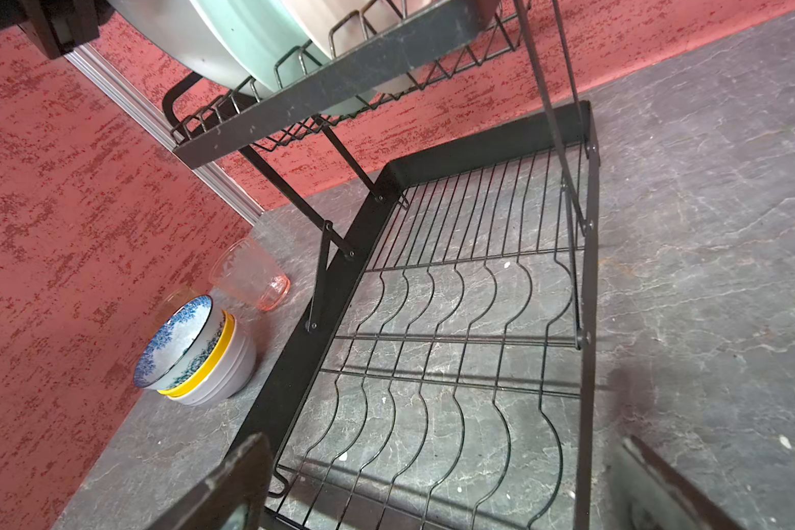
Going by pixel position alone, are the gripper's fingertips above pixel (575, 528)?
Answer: yes
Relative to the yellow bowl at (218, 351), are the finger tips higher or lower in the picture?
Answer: lower
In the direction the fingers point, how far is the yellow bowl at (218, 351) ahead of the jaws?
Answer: ~10.4 in
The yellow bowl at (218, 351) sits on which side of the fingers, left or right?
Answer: left
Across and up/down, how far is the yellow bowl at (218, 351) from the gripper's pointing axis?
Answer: 10.1 in left and 7.6 in down
